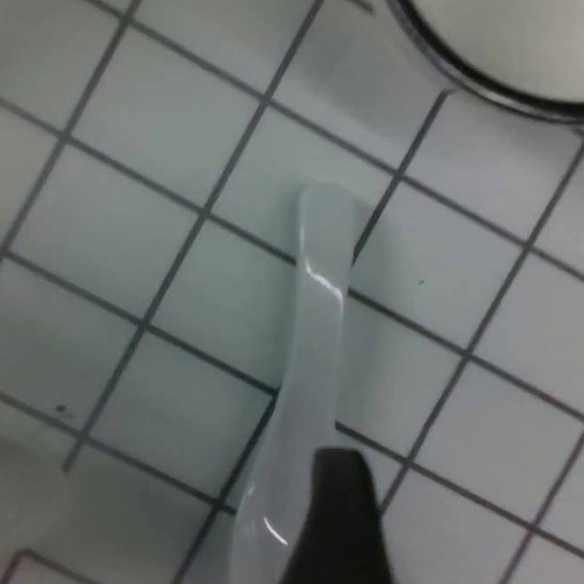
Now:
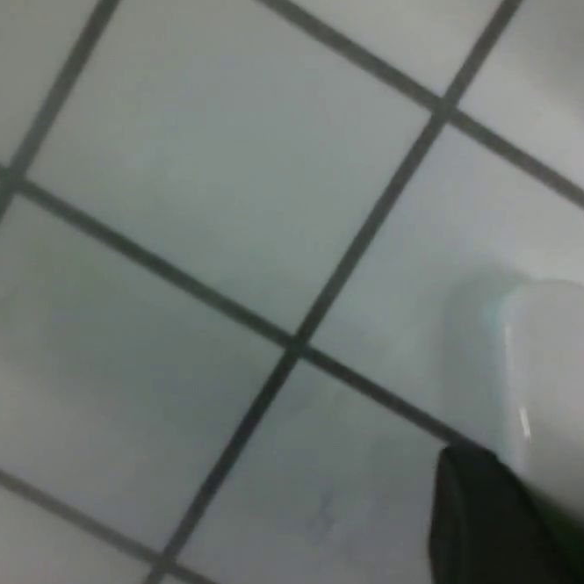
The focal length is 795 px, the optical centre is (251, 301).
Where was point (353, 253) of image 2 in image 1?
[241, 161]
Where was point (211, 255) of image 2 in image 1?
[168, 165]
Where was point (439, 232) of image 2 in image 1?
[284, 149]
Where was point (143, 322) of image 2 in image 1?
[135, 201]
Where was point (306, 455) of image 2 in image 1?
[223, 270]
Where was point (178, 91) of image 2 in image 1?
[148, 82]
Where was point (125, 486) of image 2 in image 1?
[128, 289]
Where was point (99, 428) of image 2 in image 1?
[114, 258]
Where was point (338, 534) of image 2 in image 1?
[242, 313]
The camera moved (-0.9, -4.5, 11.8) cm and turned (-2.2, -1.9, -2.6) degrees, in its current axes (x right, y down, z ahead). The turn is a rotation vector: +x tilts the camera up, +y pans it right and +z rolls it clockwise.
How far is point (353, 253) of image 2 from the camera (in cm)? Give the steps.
Match in image 1: (241, 161)
Lens distortion: small
Without the rotation = (241, 161) rotated by (2.2, 1.9, 2.6) degrees = (274, 130)
Parallax in y = 130 - 253 = -123 px
Pixels from centre = 130 - 301 = -171 px
Depth = (focal length * move down - pixels from centre * move ahead) / parallax = (795 * (-4.5) - (-171) * 11.8) / (-123) = (-3577.5 - (-2017.8)) / (-123) = -1559.7 / (-123) = 12.7 cm
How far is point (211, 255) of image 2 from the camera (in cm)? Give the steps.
Match in image 1: (168, 165)
Lens distortion: small
Without the rotation = (168, 165) rotated by (2.2, 1.9, 2.6) degrees = (201, 131)
Parallax in y = 131 - 255 = -124 px
Pixels from centre = 131 - 301 = -170 px
Depth = (focal length * move down - pixels from centre * move ahead) / parallax = (795 * (-4.5) - (-170) * 11.8) / (-124) = (-3577.5 - (-2006)) / (-124) = -1571.5 / (-124) = 12.7 cm
